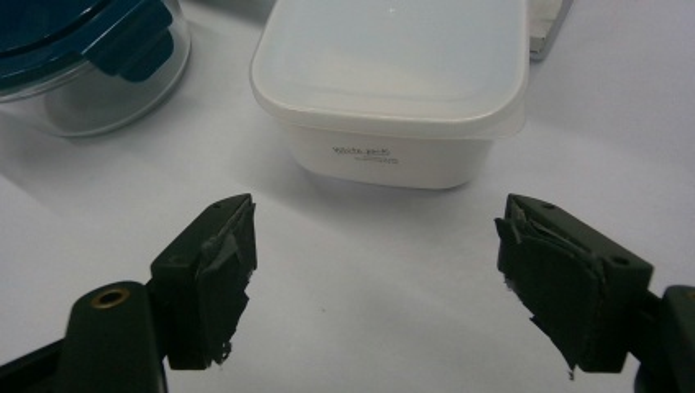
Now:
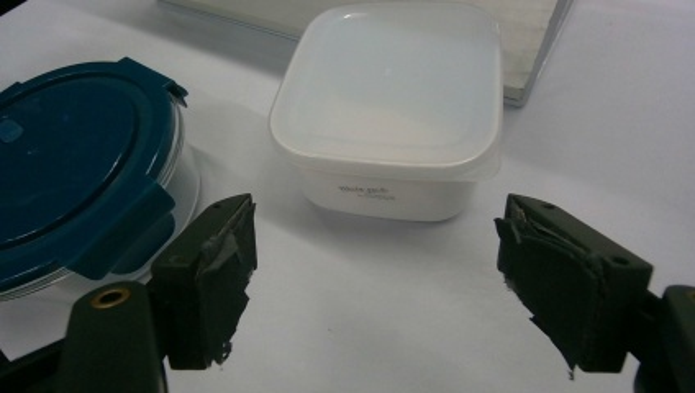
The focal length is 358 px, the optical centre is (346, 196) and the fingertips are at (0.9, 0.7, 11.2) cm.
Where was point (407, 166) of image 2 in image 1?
[414, 121]
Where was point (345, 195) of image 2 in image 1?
[340, 158]
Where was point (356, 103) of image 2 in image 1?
[353, 49]
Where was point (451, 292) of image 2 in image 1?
[461, 268]
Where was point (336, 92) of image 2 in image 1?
[330, 35]
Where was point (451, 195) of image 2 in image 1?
[464, 157]
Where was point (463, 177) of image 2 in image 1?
[478, 135]
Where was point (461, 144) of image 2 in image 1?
[478, 97]
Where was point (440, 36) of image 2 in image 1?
out of view
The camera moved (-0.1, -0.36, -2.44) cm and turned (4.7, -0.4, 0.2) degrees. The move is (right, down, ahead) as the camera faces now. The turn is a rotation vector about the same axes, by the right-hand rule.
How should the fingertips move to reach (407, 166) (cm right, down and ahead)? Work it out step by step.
In image 1: (414, 121)
Lens distortion: small
With the camera's turn undone = (414, 121) rotated by (-4.7, 0.4, -0.2) degrees = (415, 151)
Shift in y = 151 − 166 = -15 px
Pixels from centre = 151 − 196 = -45 px
Depth = (focal length × move down − pixels from centre × move ahead) ÷ shift = (358 × (-0.36) − (-45) × (-2.44)) ÷ (-15) = (-128.88 − 109.8) ÷ (-15) = -238.68 ÷ (-15) = 15.9 cm
Right of the camera = (x − centre x) × depth ÷ focal length = (407 − 346) × 15.9 ÷ 358 = 2.7 cm
Down from the camera = (y − centre y) × depth ÷ focal length = (166 − 196) × 15.9 ÷ 358 = -1.3 cm
Offset = (right, down, depth) − fingertips = (2.7, -1.3, 15.9) − (0.9, 0.7, 11.2) = (1.8, -2.0, 4.7) cm
Between the fingers? no
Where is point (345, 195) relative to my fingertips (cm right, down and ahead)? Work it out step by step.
In image 1: (340, 158)
Lens distortion: small
With the camera's turn undone = (340, 158) rotated by (-4.7, 0.4, -0.2) degrees = (342, 188)
Shift in y = 188 − 195 = -7 px, too small to triangulate
Depth by eye ≈ 18.9 cm
Right of the camera = (x − centre x) × depth ÷ focal length = (345 − 346) × 18.9 ÷ 358 = -0.1 cm
Down from the camera = (y − centre y) × depth ÷ focal length = (195 − 196) × 18.9 ÷ 358 = -0.1 cm
Offset = (right, down, depth) − fingertips = (-0.1, -0.1, 18.9) − (0.9, 0.7, 11.2) = (-1.0, -0.8, 7.7) cm
Between the fingers? no
